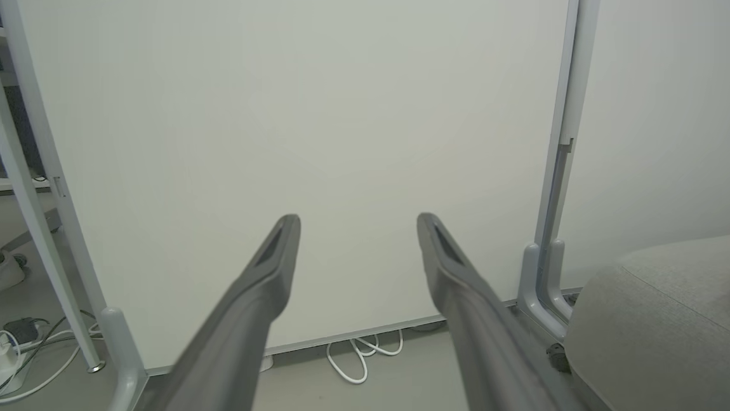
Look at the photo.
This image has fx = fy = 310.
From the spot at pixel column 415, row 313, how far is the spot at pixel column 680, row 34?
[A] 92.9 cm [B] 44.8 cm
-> A
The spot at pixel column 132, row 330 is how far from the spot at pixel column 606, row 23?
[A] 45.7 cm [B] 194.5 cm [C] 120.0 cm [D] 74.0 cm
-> C
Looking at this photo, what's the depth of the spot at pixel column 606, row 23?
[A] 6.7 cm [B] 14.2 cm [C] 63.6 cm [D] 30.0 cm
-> C
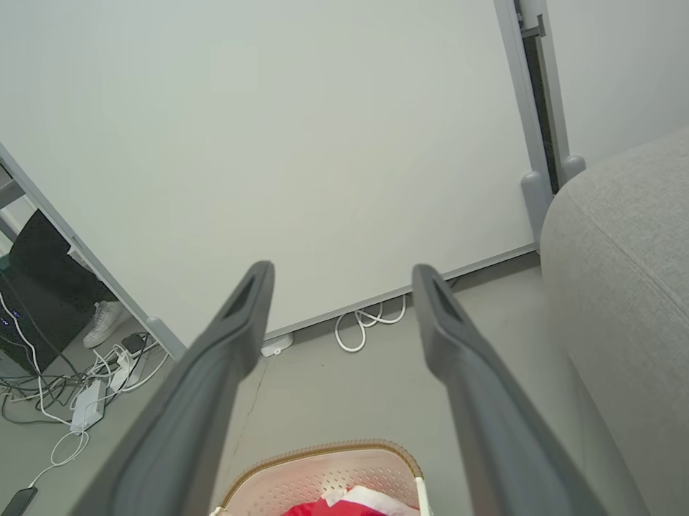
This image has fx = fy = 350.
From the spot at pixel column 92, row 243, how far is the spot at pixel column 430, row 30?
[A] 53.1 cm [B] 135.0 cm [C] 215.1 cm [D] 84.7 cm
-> D
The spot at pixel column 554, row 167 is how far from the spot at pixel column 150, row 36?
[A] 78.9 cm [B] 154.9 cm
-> A
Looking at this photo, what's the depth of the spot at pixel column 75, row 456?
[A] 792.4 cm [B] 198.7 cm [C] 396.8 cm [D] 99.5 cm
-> D
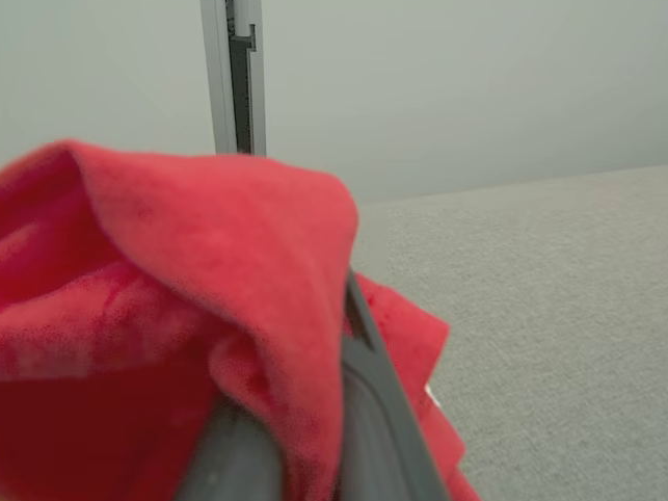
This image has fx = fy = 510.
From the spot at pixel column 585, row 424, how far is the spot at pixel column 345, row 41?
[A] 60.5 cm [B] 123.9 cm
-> A
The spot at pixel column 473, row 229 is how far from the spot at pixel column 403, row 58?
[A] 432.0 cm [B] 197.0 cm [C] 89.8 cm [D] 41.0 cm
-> D
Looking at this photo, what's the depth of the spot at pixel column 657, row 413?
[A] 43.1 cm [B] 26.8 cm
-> B
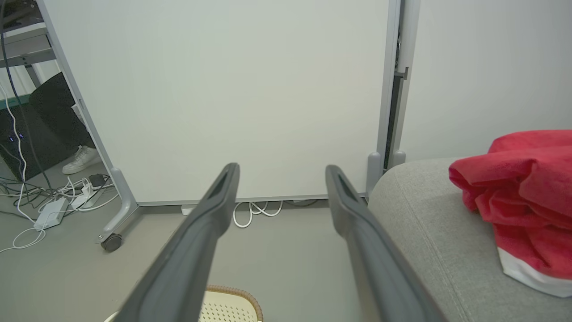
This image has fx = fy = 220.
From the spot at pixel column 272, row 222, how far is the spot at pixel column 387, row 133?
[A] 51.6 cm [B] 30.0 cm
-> A
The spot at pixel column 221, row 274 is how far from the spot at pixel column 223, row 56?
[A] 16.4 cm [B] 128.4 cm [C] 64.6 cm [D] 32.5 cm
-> C
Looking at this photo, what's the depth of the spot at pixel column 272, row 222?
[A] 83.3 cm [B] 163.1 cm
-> A
